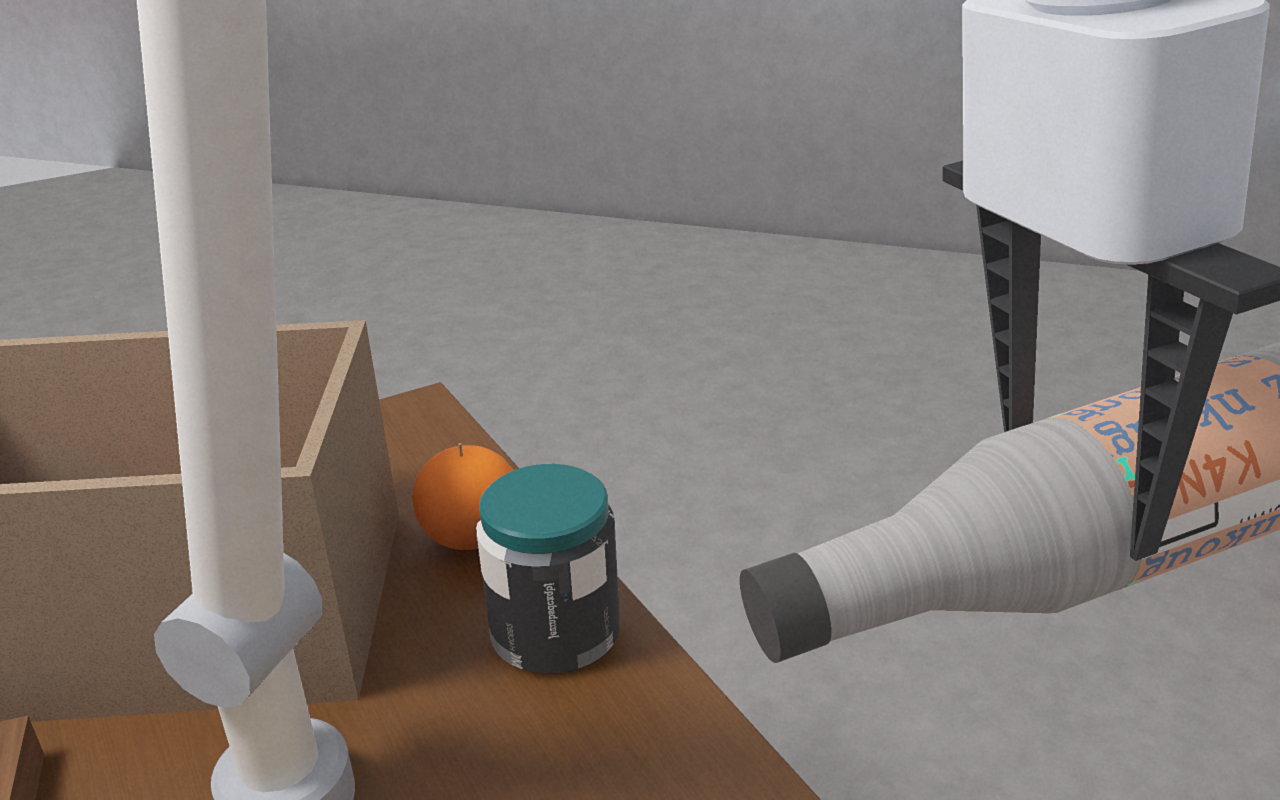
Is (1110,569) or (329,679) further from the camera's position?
(329,679)

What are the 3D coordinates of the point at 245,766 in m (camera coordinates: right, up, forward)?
(-0.209, -0.194, 0.588)

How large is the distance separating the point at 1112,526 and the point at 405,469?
684 mm

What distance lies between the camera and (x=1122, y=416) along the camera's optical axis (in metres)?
0.35

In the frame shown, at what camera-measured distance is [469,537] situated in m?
0.80

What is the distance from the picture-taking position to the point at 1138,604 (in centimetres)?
208.9

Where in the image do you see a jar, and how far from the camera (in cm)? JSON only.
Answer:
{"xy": [549, 567], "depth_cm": 66.5}

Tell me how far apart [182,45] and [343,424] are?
1.153 feet

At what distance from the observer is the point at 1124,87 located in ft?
0.86

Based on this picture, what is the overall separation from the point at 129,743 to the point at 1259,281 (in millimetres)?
659

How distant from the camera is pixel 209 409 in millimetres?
464

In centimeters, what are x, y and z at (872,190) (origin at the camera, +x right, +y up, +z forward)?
(75.3, 67.8, 358.9)

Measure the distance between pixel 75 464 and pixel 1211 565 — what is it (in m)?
2.08

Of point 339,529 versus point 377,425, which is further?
point 377,425

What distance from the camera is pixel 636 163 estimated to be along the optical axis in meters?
3.83

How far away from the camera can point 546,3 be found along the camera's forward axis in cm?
366.6

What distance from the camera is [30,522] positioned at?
61.9cm

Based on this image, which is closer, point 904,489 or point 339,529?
point 339,529
